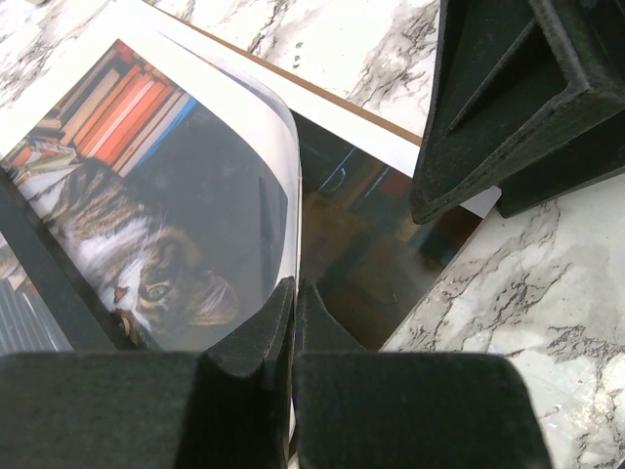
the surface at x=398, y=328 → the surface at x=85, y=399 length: 16.4 centimetres
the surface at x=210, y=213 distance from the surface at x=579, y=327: 20.2 centimetres
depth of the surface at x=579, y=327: 15.9 centimetres
